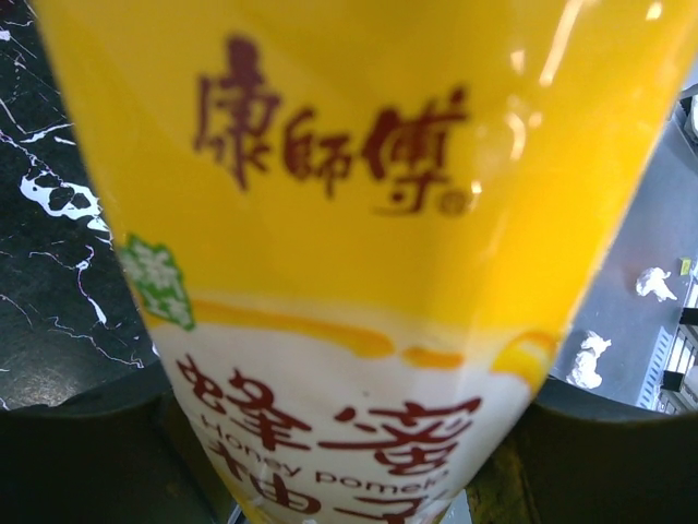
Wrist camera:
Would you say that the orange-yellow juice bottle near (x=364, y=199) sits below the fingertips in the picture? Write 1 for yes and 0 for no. 0
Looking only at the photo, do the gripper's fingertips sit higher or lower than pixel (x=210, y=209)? lower
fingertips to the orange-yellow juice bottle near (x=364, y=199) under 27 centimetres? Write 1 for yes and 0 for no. 1
